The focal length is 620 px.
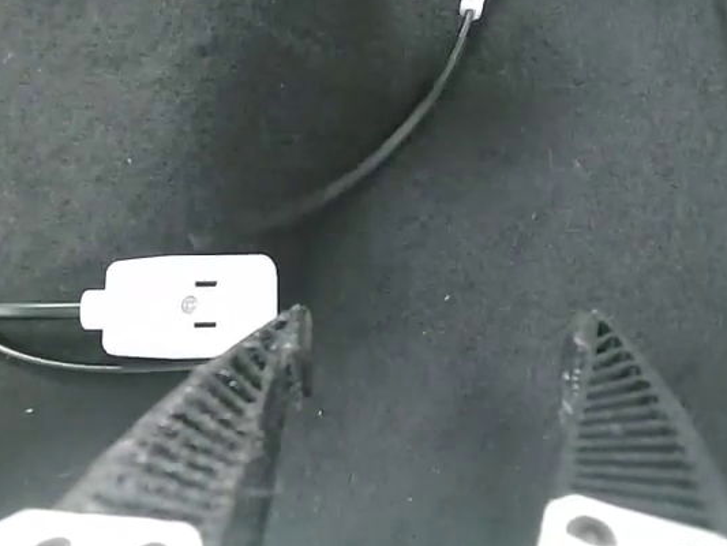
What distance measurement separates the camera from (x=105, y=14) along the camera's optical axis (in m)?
0.210

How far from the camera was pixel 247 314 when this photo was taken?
0.589 ft

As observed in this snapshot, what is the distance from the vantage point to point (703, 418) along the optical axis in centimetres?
20.1

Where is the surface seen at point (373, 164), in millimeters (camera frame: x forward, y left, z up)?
(208, -3, 37)

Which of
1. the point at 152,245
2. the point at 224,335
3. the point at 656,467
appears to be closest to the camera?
the point at 656,467

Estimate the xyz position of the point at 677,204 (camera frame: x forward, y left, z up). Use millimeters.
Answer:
(213, -108, 24)

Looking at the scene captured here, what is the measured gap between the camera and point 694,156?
217mm

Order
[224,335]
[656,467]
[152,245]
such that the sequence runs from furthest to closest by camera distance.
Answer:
[152,245] → [224,335] → [656,467]

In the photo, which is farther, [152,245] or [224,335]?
[152,245]

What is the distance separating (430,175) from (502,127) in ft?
0.103

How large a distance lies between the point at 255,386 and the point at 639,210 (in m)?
0.159

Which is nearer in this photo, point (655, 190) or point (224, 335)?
point (224, 335)

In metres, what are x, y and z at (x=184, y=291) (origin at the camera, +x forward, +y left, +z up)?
(0.178, 0.051, -0.005)

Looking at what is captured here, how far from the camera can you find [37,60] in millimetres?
206

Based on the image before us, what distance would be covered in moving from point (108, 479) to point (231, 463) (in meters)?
0.016

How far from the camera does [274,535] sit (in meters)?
0.187

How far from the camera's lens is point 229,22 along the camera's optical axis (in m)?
0.213

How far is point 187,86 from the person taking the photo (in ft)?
0.682

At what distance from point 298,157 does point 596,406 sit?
13.5cm

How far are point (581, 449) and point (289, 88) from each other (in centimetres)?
15.8

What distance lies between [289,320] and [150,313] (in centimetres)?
6.7

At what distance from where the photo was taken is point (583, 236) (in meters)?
0.209
